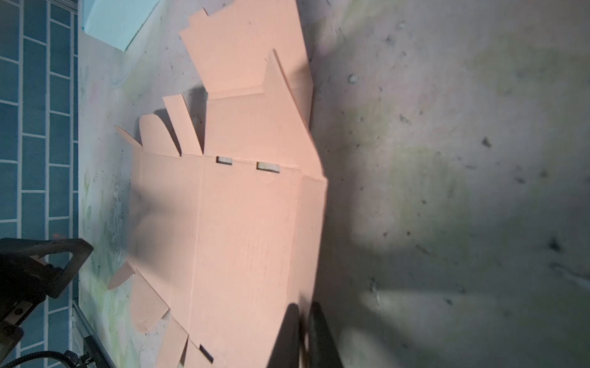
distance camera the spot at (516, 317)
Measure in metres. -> About 0.064 m
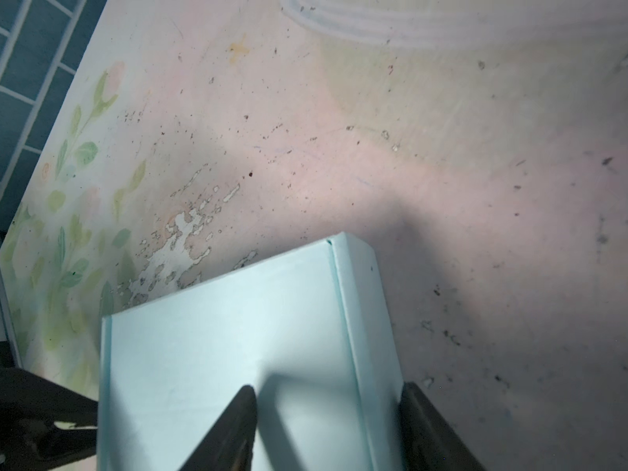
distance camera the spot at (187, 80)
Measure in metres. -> About 0.235 m
